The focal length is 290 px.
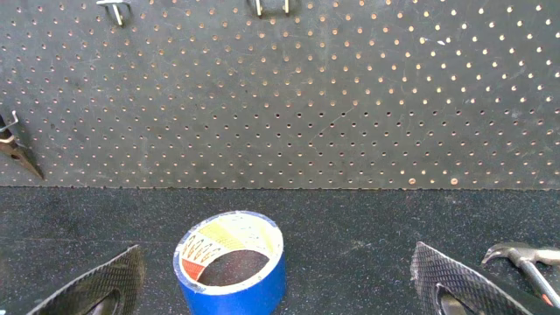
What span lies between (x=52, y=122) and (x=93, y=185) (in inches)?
3.93

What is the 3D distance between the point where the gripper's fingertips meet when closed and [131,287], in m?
0.05

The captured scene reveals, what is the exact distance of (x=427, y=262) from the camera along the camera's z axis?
0.09 meters

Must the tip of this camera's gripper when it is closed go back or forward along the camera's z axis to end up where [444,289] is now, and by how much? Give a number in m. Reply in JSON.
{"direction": "back", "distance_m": 0.019}

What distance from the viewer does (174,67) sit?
0.33 meters

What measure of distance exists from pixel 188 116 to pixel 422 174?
11.76 inches

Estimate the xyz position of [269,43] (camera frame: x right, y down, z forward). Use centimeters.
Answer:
(-0.9, -12.4, 30.3)

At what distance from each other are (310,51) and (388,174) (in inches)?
7.07

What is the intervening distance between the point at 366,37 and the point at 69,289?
30.6 centimetres

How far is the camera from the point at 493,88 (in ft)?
0.99

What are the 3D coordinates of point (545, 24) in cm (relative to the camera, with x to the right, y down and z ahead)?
(25.2, -12.9, 27.0)

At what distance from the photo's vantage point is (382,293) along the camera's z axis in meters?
0.25

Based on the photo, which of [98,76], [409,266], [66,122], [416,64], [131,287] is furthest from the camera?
[66,122]

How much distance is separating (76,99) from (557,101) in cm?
55.2

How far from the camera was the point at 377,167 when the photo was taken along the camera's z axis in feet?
1.18

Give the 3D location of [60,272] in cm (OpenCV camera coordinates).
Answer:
(-22.0, 11.4, 28.8)

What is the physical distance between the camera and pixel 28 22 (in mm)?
321

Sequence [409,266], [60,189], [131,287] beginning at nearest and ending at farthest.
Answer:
[131,287]
[409,266]
[60,189]

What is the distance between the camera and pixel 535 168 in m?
0.34

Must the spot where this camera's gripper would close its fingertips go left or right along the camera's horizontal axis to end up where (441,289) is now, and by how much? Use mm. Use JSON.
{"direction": "right", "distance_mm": 47}

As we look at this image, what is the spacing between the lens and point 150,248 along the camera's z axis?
31.0 cm

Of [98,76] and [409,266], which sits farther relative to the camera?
[98,76]

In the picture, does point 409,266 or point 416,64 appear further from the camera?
point 416,64

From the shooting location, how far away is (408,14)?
27.7cm

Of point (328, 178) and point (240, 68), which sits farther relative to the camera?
point (328, 178)

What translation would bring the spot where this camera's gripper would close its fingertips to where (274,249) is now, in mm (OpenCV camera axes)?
(-4, 51, 162)

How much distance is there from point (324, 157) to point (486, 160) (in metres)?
0.19
